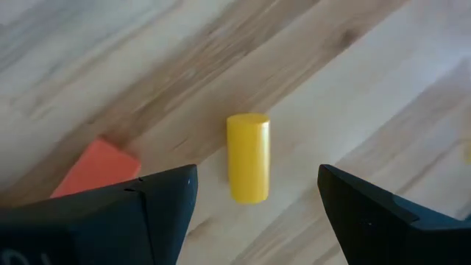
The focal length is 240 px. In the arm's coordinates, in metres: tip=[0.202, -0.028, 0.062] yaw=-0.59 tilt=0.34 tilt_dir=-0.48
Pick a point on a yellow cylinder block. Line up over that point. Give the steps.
Yellow cylinder block: pixel (247, 156)
Where the gripper would land: (217, 130)
Gap right in the picture ≈ 0.014 m
Gap up in the picture ≈ -0.011 m
Picture right, in the arm's axes = (cos(yaw), sin(yaw)) = (cos(-0.59), sin(-0.59)) = (0.831, -0.556)
Picture up, in the arm's axes = (-sin(yaw), cos(yaw)) = (0.556, 0.831)
Move = gap right × picture right + gap up × picture up = 0.014 × (0.831, -0.556) + (-0.011) × (0.556, 0.831) = (0.006, -0.017) m
New position = tip + move = (0.202, -0.028) + (0.006, -0.017) = (0.208, -0.045) m
Distance to move = √(0.006² + (-0.017)²) = 0.018 m
Lined up already (within 0.02 m)? 0.018 < 0.02, so yes
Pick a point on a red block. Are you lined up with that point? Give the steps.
Red block: pixel (96, 165)
Where the gripper would land: (217, 130)
Gap right in the picture ≈ -0.077 m
Gap up in the picture ≈ -0.006 m
Picture right, in the arm's axes = (cos(yaw), sin(yaw)) = (cos(-0.59), sin(-0.59)) = (0.831, -0.556)
Picture up, in the arm's axes = (-sin(yaw), cos(yaw)) = (0.556, 0.831)
Move = gap right × picture right + gap up × picture up = -0.077 × (0.831, -0.556) + (-0.006) × (0.556, 0.831) = (-0.067, 0.038) m
New position = tip + move = (0.202, -0.028) + (-0.067, 0.038) = (0.135, 0.010) m
Distance to move = √((-0.067)² + 0.038²) = 0.077 m
Lined up (within 0.02 m)? 0.077 ≥ 0.02, so no
